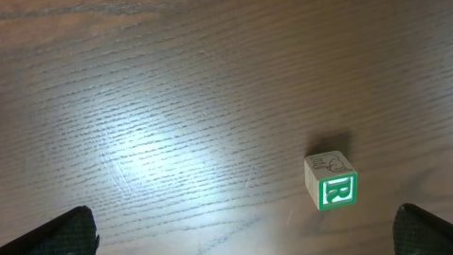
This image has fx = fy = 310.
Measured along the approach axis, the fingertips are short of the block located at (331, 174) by 0.114 meters.
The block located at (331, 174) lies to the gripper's right.
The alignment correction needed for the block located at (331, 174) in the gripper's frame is 0.066 meters to the right and 0.060 meters down.
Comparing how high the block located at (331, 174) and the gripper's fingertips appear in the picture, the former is higher.
